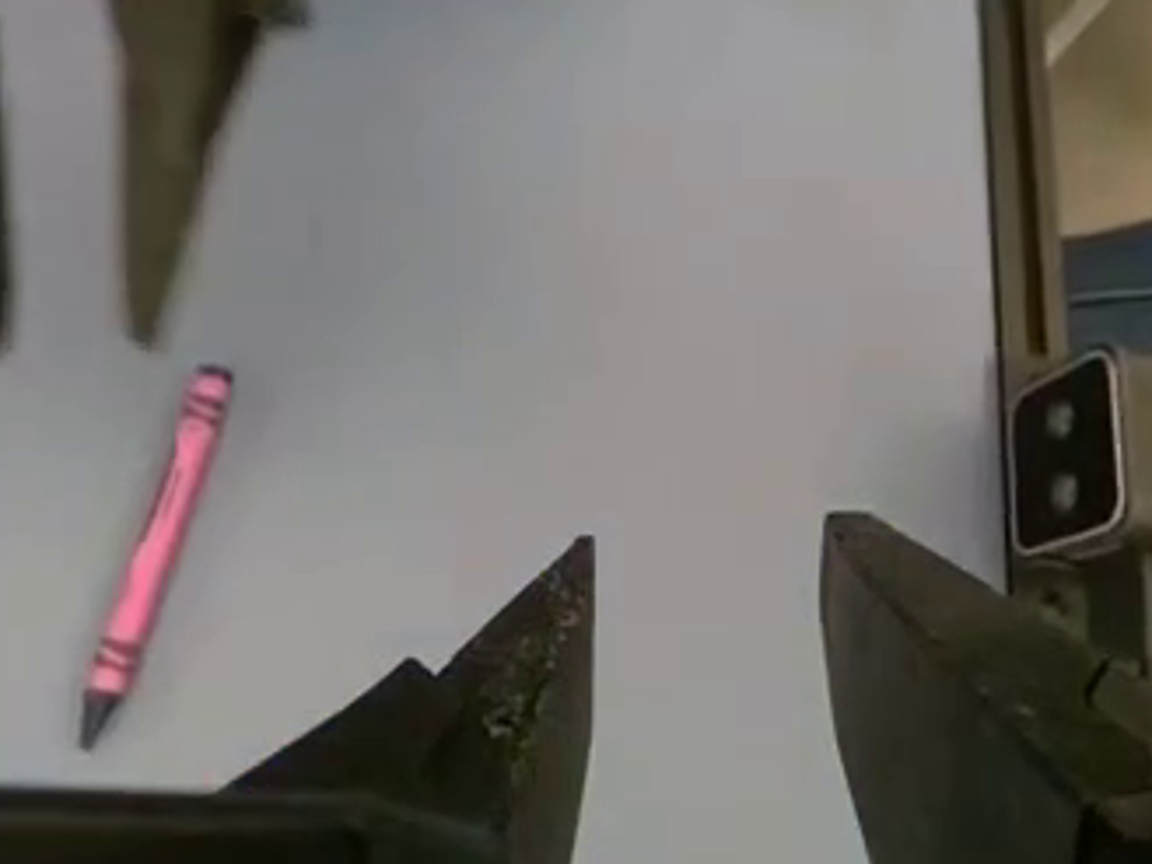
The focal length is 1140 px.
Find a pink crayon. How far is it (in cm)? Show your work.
Position in the image: (204, 400)
Endpoints: (89, 745), (218, 368)
Size in pixels = √((218 − 89)² + (745 − 368)²) = 398 px
Actual size ≈ 9.1 cm
Distance from the camera = focal length × actual size / size in pixels = 1140 × 9.1 / 398 = 26.1 cm
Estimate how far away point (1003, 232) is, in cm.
32.9
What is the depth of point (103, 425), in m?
0.281
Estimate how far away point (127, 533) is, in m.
0.272
